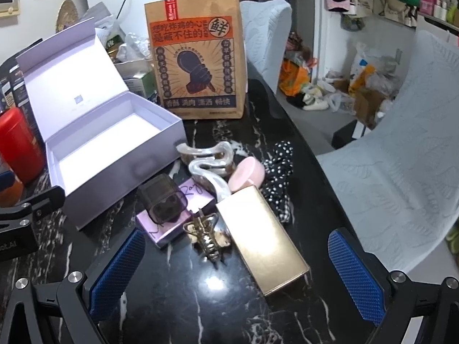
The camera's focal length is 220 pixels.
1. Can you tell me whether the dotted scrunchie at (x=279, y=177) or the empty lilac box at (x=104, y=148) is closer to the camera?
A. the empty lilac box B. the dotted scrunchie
B.
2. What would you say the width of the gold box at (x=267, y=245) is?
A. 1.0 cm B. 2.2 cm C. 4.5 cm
C.
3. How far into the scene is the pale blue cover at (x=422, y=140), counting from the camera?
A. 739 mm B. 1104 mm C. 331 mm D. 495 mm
D.
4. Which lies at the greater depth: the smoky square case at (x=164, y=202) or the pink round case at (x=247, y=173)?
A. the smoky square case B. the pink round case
B.
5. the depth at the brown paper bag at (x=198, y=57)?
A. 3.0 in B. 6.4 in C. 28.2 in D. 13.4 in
D.
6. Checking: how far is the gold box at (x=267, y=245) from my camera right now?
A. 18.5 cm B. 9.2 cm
A.
